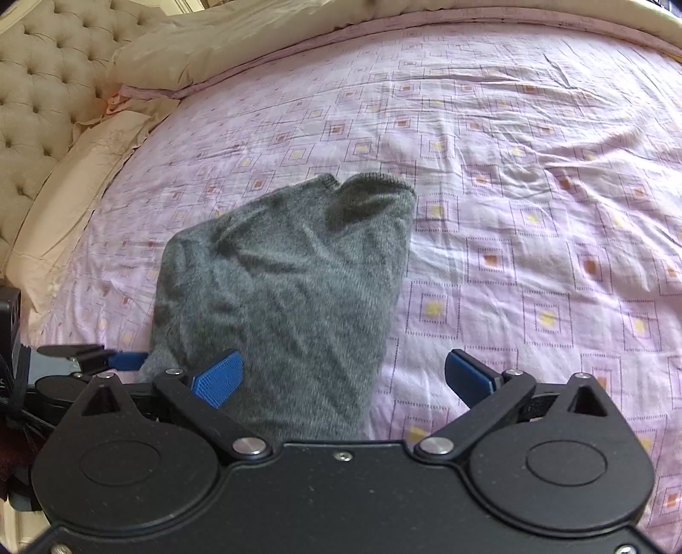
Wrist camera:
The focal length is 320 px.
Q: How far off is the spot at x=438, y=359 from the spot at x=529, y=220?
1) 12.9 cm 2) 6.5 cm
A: 1
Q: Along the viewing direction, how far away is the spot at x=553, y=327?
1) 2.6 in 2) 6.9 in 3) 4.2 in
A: 2
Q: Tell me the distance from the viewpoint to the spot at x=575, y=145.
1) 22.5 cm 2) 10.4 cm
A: 1
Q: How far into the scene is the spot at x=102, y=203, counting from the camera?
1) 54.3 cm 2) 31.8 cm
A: 1
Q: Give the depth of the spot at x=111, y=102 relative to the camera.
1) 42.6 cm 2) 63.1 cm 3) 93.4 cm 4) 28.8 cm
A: 2
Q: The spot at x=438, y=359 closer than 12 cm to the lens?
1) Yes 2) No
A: 2
